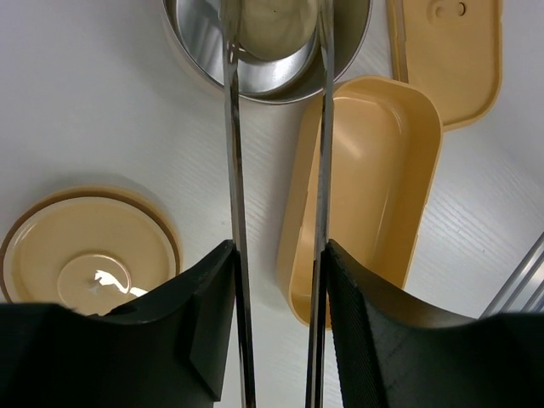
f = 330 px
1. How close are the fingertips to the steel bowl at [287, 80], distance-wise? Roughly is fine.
136 mm
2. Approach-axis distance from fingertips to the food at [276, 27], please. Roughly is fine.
125 mm
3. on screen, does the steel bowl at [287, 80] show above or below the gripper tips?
above
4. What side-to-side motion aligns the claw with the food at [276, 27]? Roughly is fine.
left: 2 mm
